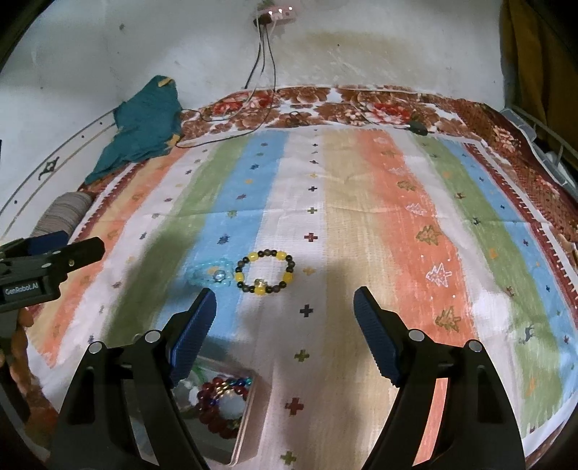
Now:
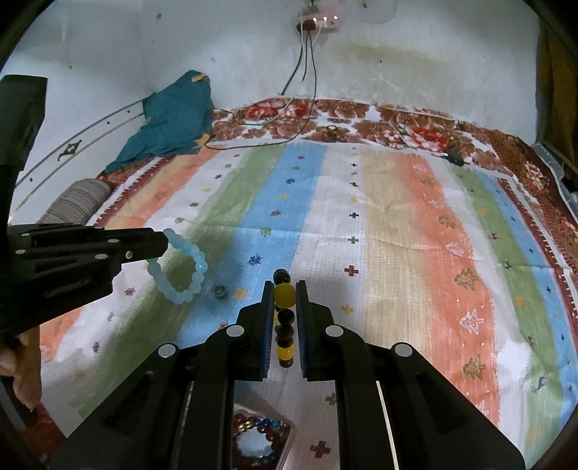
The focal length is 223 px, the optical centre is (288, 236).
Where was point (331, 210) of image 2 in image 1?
[292, 187]
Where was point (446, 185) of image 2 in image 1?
[408, 154]
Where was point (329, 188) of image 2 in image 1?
[291, 168]
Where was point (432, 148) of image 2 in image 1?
[394, 121]
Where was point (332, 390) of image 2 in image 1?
[301, 347]
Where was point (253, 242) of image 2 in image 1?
[222, 224]
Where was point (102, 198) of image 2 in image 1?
[84, 208]
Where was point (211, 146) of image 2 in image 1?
[181, 145]
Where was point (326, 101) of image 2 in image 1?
[288, 89]
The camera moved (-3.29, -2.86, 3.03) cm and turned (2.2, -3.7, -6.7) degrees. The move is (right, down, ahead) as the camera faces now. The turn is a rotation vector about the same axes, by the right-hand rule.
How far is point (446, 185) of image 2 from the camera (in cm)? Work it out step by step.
In image 1: (408, 154)
Lens distortion: too large to triangulate
Estimated depth ~ 44.5 cm
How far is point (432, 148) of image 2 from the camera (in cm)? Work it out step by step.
In image 1: (394, 121)
Lens distortion: too large to triangulate
Estimated depth ~ 59.6 cm
